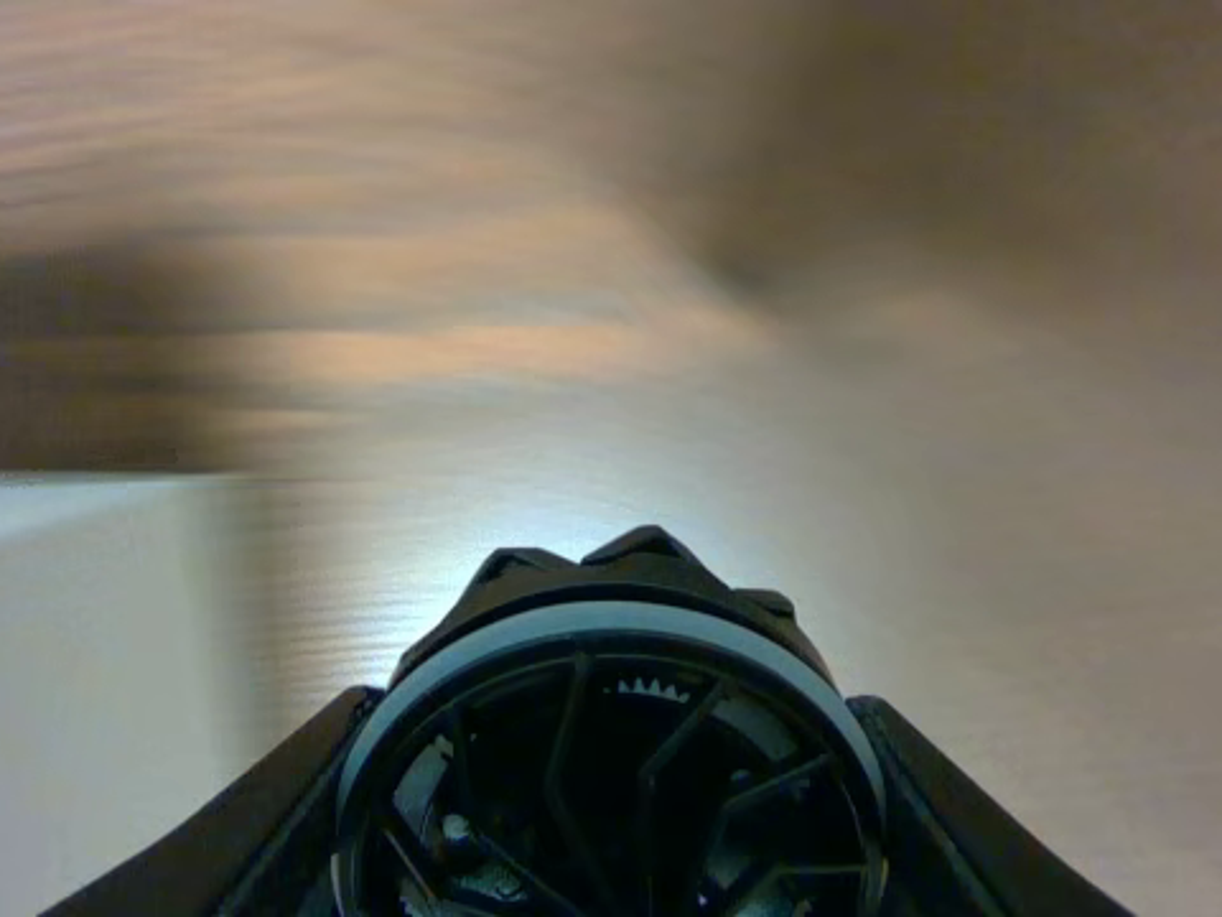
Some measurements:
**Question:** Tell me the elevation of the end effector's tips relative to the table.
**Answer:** About 4.5 in

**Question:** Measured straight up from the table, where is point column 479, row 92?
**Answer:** About 0.0 in

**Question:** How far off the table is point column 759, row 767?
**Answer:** About 5.2 in

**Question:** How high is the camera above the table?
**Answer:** About 7.9 in

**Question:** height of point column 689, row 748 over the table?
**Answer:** About 5.3 in

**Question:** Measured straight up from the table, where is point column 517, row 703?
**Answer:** About 5.3 in

